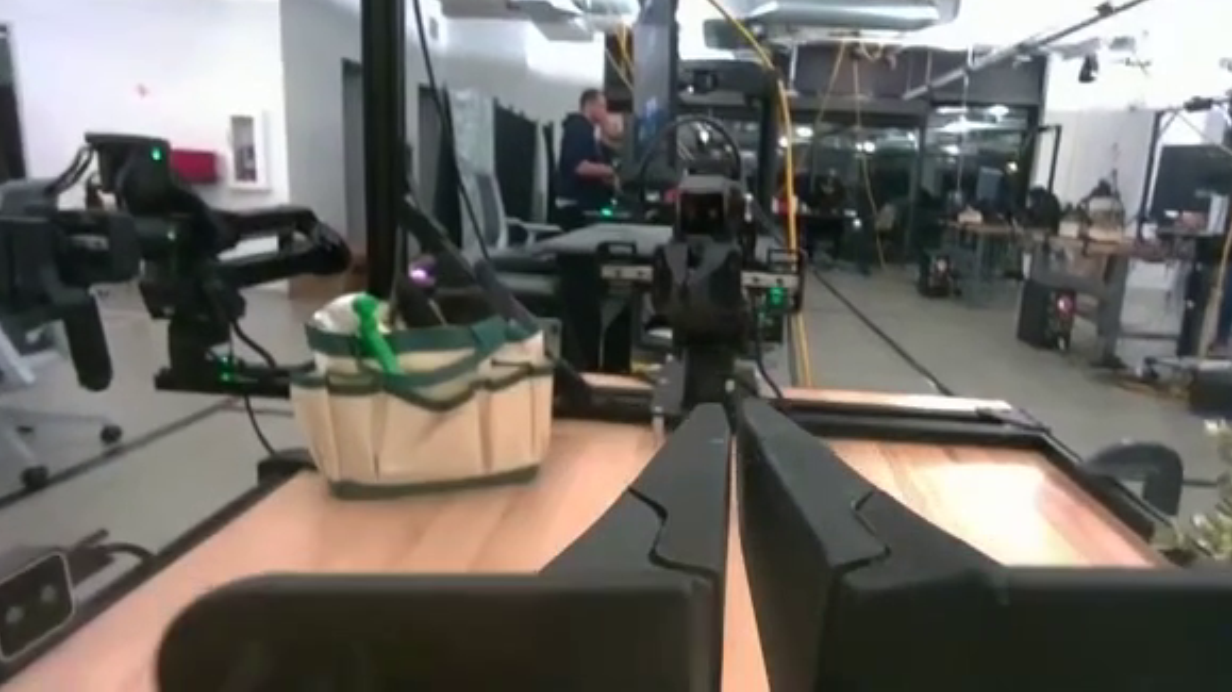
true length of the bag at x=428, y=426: 20.0 cm.
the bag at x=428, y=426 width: 13.7 cm.
